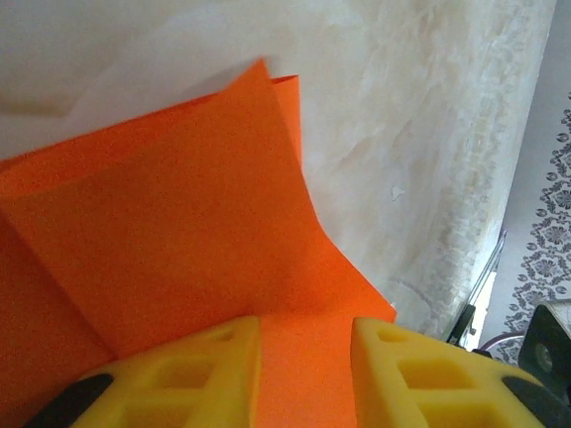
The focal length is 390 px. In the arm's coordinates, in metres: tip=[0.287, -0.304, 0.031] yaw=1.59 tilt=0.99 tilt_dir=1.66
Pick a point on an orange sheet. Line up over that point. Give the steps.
Orange sheet: at (165, 224)
Going straight down, the gripper lands at: (273, 320)
Error right in the picture ≈ -0.023 m
Error up in the picture ≈ 0.036 m
Picture right, in the arm's axes = (cos(yaw), sin(yaw)) = (cos(1.59), sin(1.59)) = (-0.019, 1.000)
Picture up, in the arm's axes = (-sin(yaw), cos(yaw)) = (-1.000, -0.019)
Move = error right × picture right + error up × picture up = -0.023 × (-0.019, 1.000) + 0.036 × (-1.000, -0.019) = (-0.036, -0.024) m
Goal = tip + move = (0.287, -0.304) + (-0.036, -0.024) = (0.251, -0.328) m
Distance to move = √((-0.036)² + (-0.024)²) = 0.043 m
Lined up already (within 0.02 m)? 0.043 ≥ 0.02, so no
